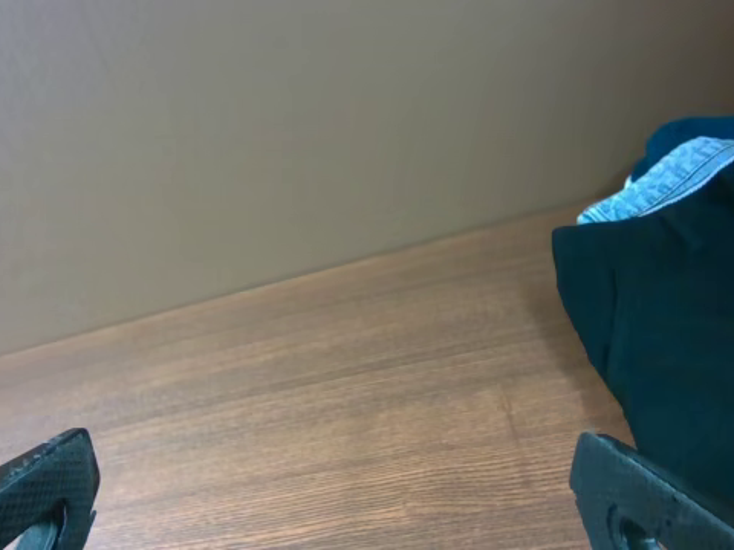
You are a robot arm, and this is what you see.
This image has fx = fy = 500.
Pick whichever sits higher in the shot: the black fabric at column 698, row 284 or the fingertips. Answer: the black fabric at column 698, row 284
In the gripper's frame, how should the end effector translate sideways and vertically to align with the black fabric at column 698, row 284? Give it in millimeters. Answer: 240 mm to the right / 76 mm down
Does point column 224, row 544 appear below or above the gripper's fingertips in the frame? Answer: below
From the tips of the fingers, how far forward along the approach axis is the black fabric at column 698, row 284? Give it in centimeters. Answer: 23.3 cm
